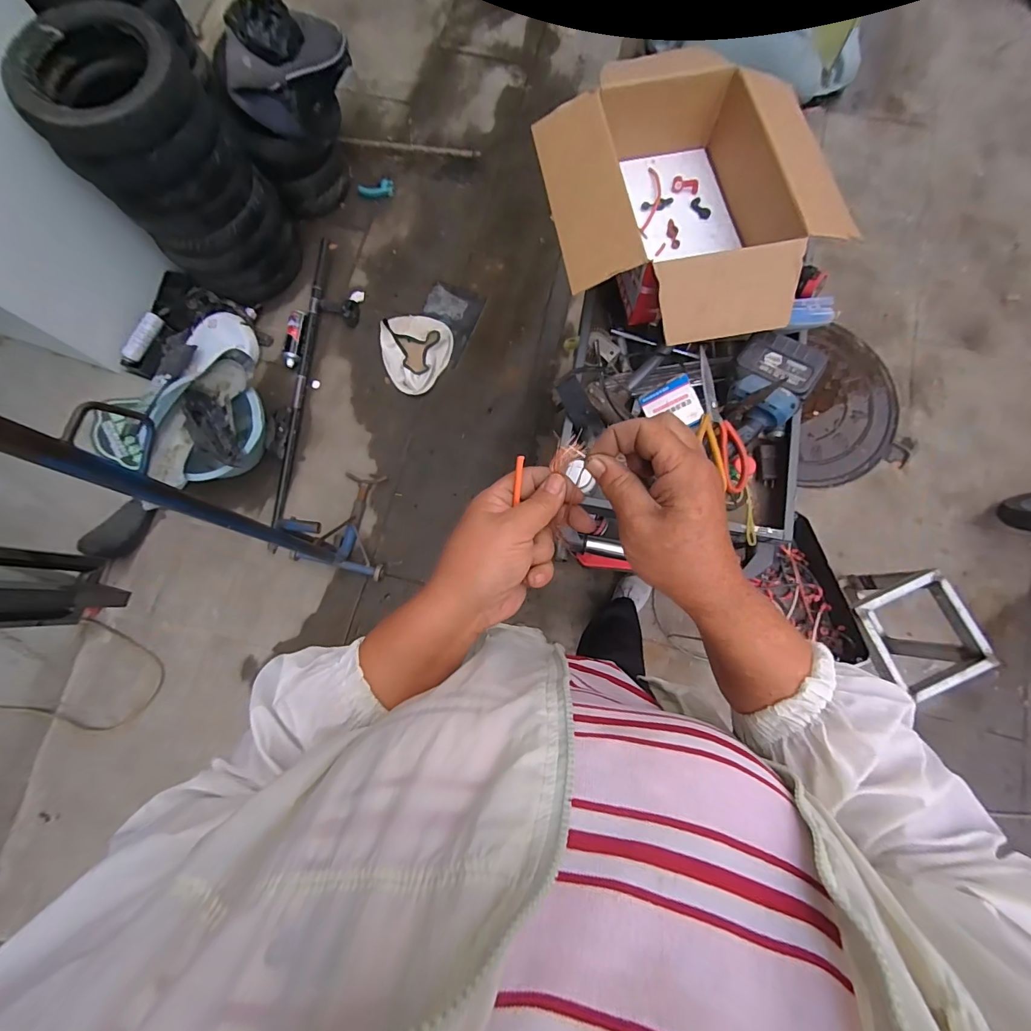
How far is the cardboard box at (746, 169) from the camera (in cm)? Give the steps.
Edge pixels: (548, 203), (846, 205)
Real size ~ 43.9 cm
Apparent size = sqrt((846 - 548)**2 + (205 - 203)**2) = 298 px
Focal length ~ 440 px
Distance = focal length * real size / apparent size = 440 * 43.9 / 298 = 64.8 cm
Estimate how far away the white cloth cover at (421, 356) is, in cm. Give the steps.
Edge pixels: (416, 315), (416, 397)
Real size ~ 27.4 cm
Apparent size = 397 - 315 = 82 px
Distance = focal length * real size / apparent size = 440 * 27.4 / 82 = 147.0 cm
